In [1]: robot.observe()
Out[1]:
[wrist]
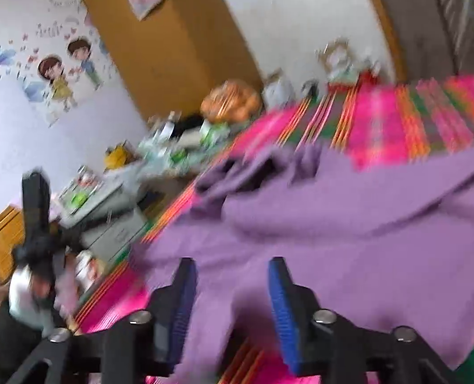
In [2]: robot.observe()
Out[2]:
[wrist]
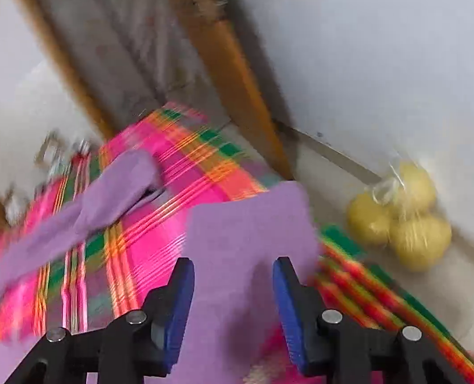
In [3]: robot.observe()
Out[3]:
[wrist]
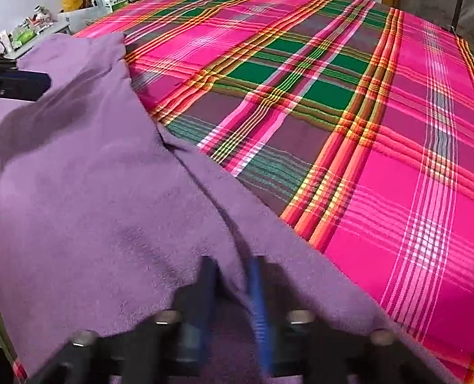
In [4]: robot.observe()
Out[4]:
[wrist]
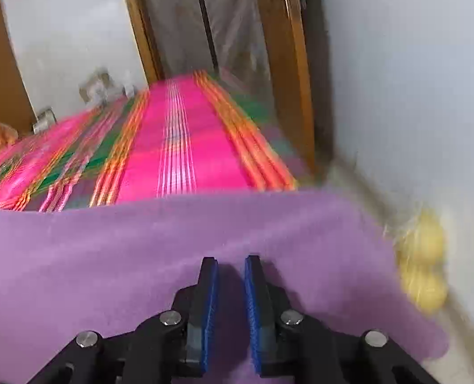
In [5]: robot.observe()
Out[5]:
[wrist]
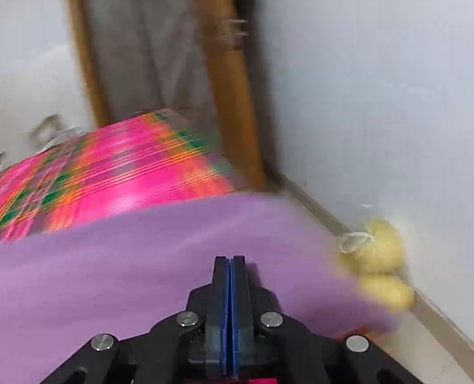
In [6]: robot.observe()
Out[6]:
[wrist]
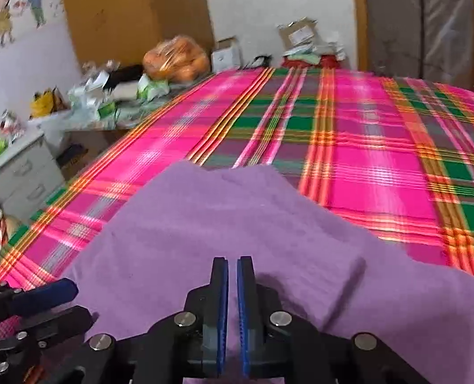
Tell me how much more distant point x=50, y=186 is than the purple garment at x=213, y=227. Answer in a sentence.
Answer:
Point x=50, y=186 sits 0.99 m further back.
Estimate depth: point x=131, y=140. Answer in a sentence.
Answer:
I'd say 0.40 m.
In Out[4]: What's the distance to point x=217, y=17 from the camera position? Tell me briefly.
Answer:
Somewhere near 1.68 m.
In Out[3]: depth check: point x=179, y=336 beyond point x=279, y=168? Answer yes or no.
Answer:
no
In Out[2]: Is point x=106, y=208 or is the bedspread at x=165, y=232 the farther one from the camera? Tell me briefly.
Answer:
Point x=106, y=208.
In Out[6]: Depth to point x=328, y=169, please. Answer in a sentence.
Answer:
Its depth is about 0.26 m.
